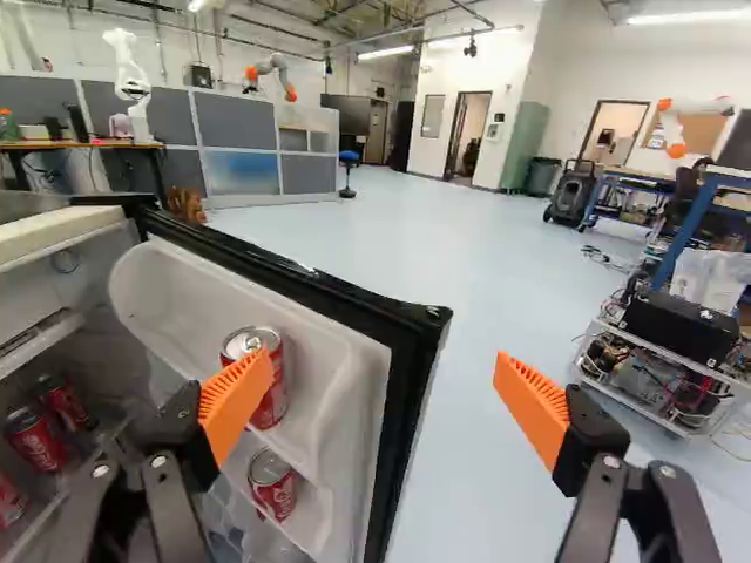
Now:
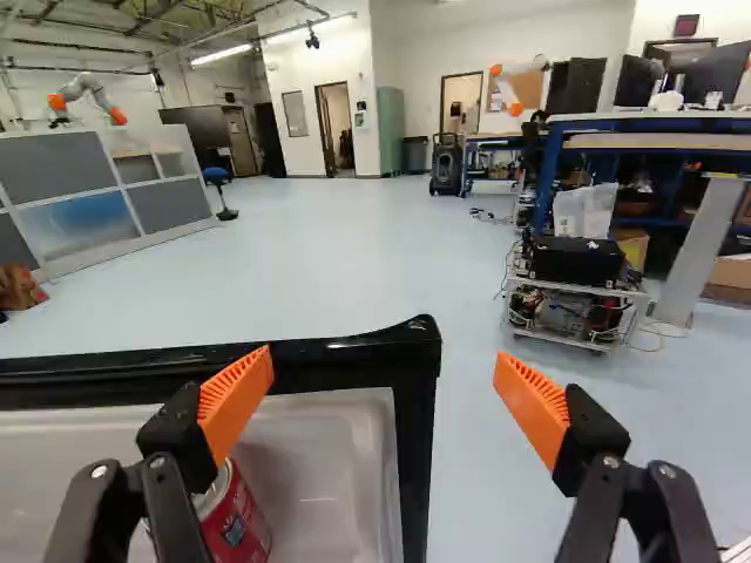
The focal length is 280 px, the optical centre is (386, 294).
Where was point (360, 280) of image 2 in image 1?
[441, 281]
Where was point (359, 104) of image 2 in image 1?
[497, 116]
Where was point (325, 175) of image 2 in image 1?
[442, 178]
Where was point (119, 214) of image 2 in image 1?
[270, 172]
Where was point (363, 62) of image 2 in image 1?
[515, 75]
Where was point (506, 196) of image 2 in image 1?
[634, 243]
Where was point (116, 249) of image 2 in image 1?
[260, 199]
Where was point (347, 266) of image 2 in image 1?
[434, 265]
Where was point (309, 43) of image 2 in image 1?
[466, 51]
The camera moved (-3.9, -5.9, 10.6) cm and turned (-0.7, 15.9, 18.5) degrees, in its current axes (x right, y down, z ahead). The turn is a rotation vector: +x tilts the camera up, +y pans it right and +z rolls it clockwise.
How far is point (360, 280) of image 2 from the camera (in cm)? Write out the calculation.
Match in image 1: (441, 281)
Lens distortion: small
Without the rotation = (441, 281) rotated by (0.7, -15.9, -18.5) degrees = (356, 274)
Disparity in y = 274 - 280 = -6 px, too small to triangulate
Depth by eye ≈ 211.3 cm
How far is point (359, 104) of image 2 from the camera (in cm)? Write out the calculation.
Match in image 1: (497, 116)
Lens distortion: small
Without the rotation = (497, 116) rotated by (0.7, -15.9, -18.5) degrees = (357, 105)
Disparity in x = 357 - 359 = -2 px, too small to triangulate
Depth by eye ≈ 613.1 cm
